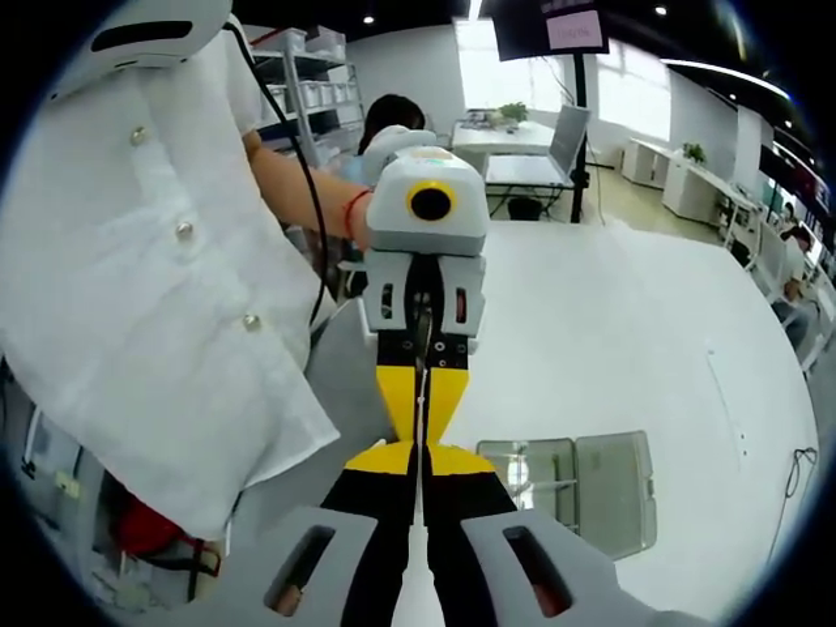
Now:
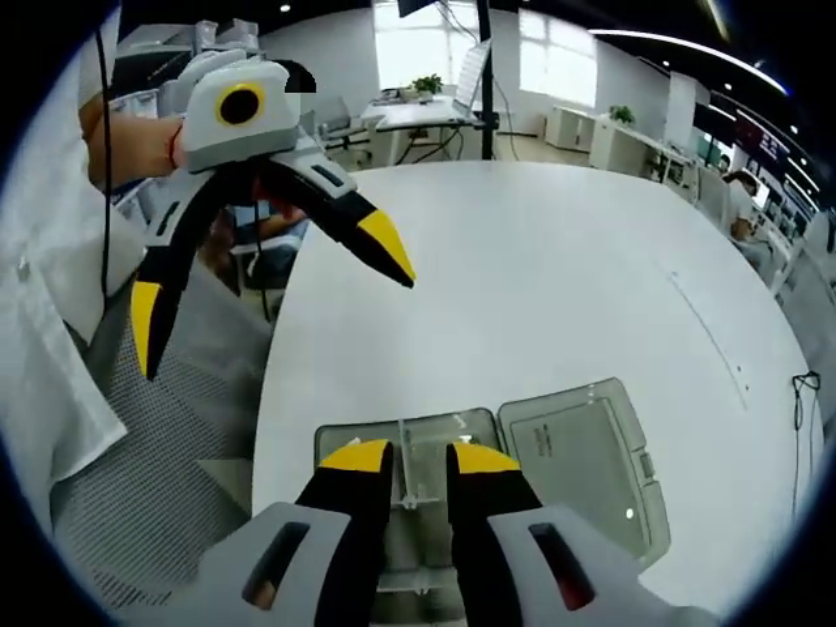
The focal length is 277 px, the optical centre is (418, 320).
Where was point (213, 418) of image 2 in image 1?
[381, 429]
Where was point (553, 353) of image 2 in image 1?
[609, 408]
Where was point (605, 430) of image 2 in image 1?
[630, 461]
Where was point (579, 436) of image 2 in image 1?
[615, 463]
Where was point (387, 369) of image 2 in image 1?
[508, 407]
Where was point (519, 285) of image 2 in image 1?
[596, 356]
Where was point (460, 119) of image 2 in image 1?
[559, 183]
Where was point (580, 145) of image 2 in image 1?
[655, 181]
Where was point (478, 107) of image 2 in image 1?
[573, 169]
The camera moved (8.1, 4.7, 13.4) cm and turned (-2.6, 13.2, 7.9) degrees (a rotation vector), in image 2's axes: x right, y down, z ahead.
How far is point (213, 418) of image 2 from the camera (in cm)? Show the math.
Same point in image 1: (381, 429)
Lens distortion: too large to triangulate
Estimated depth ≈ 18.8 cm
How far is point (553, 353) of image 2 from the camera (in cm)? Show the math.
Same point in image 1: (609, 408)
Lens distortion: too large to triangulate
Estimated depth ≈ 24.0 cm
